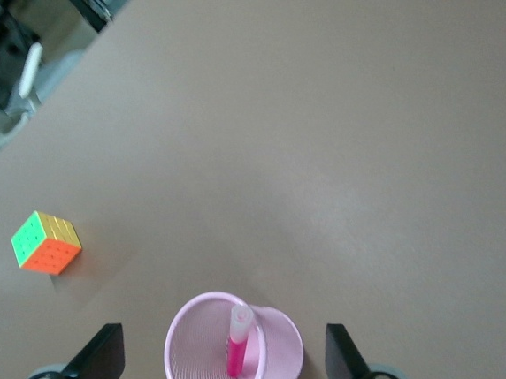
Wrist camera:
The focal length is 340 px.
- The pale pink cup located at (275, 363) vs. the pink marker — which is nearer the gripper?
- The pink marker.
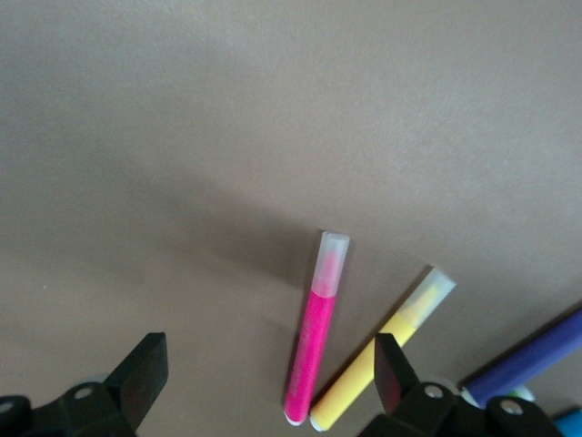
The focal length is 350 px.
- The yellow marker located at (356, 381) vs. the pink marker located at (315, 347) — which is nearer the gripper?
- The pink marker.
